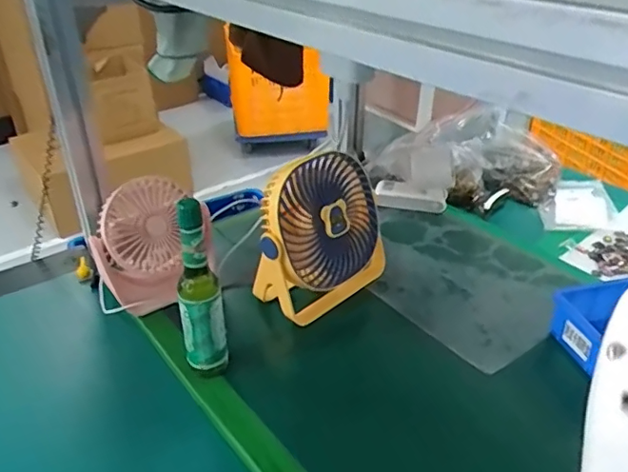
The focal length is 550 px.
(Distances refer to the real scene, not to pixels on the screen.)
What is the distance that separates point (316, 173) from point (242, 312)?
0.607 ft

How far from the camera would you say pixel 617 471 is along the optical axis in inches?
4.32

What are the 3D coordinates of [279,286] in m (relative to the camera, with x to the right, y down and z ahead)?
(-0.038, 0.056, 0.600)

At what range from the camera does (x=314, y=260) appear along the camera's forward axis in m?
0.603

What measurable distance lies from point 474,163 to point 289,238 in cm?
43.7

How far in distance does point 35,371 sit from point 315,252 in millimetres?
318

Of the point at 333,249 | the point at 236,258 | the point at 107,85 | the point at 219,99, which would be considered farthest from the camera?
the point at 219,99

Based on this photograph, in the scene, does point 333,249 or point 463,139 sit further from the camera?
point 463,139

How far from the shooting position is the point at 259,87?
2179 millimetres

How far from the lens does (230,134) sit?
8.156 ft

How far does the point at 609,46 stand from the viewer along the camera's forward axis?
0.177 m

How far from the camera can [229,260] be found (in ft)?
2.250

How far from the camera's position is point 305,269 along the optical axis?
1.966 ft

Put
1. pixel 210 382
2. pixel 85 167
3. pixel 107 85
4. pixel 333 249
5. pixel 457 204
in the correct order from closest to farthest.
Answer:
pixel 210 382 → pixel 333 249 → pixel 457 204 → pixel 85 167 → pixel 107 85

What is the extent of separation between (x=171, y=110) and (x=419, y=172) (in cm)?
198.4

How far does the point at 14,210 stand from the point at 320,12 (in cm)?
220.0

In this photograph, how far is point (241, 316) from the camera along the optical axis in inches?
25.29

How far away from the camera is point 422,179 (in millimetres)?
814

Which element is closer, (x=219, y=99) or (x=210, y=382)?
(x=210, y=382)

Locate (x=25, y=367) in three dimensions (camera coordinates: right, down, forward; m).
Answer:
(-0.299, 0.137, 0.567)

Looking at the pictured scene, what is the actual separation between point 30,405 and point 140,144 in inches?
57.48

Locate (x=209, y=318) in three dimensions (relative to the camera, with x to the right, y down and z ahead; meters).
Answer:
(-0.095, 0.075, 0.500)

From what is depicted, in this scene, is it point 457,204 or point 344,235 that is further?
point 457,204
